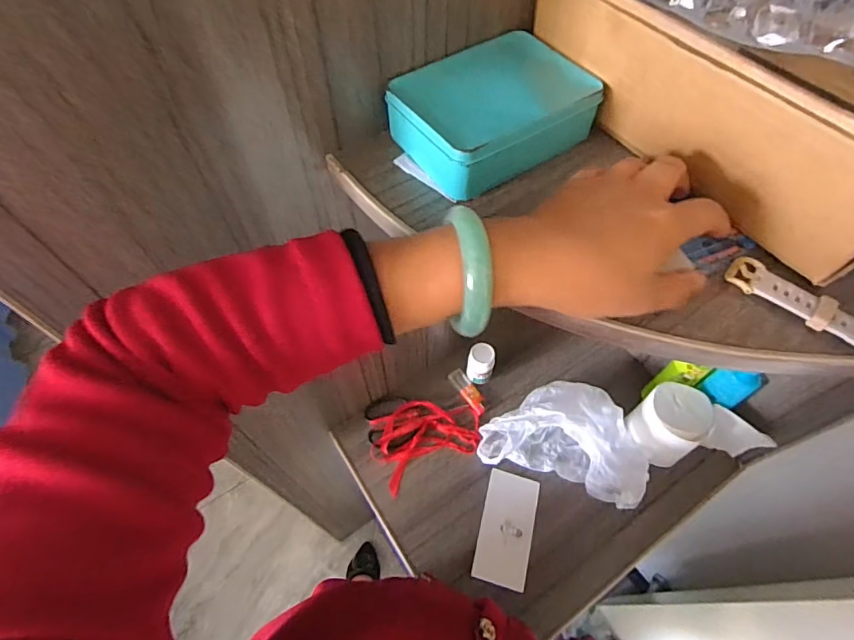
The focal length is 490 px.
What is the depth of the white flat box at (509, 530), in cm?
64.5
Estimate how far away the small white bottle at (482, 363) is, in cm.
72.4
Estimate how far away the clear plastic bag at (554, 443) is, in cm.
65.5
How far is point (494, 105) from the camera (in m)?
0.315
